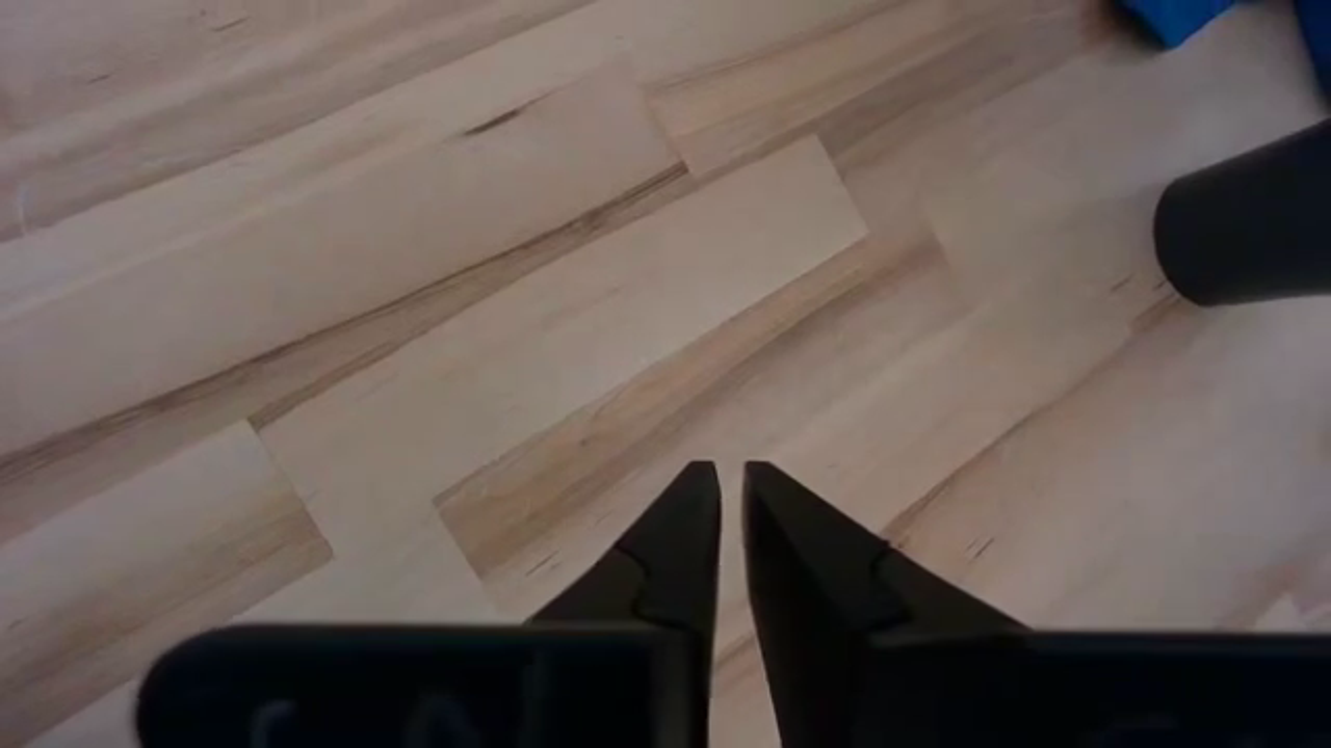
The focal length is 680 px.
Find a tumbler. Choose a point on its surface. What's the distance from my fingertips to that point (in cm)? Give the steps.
Where the fingertips would meet: pixel (732, 499), depth ≈ 11.0 cm
Tumbler: pixel (1253, 219), depth ≈ 25.1 cm
Forward = object depth - fingertip depth = 25.1 - 11.0 = 14.1 cm
Right of the fingertips ≈ 21.0 cm
Down from the fingertips ≈ -8.0 cm
Distance = sqrt(forward^2 + right^2 + down^2) = sqrt(14.1^2 + 21.0^2 + (-8.0)^2) = 26.5 cm
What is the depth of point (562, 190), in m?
0.215
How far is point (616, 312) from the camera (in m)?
0.219
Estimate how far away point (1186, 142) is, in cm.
29.6
